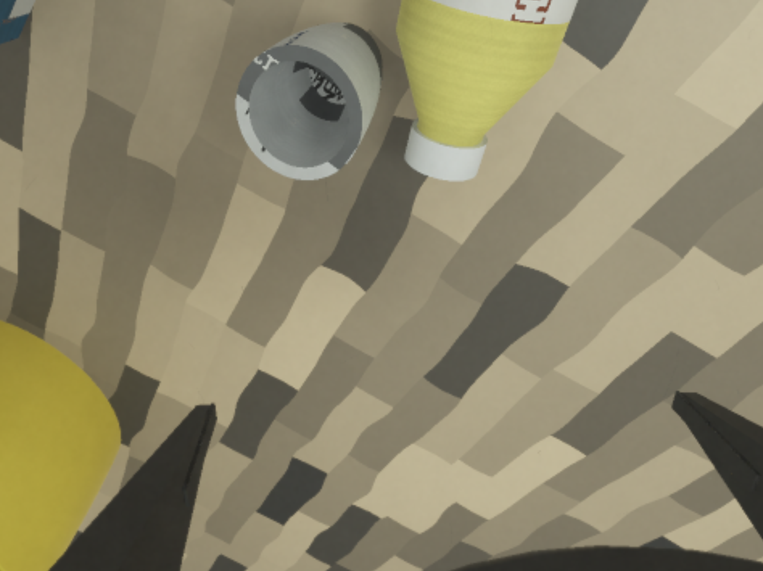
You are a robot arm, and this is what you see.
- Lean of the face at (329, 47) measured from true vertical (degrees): 0 deg
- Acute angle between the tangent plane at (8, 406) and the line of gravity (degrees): 5 deg
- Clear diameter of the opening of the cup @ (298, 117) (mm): 36 mm
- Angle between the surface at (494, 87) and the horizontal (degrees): 37 deg
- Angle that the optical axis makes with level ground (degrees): 55 deg
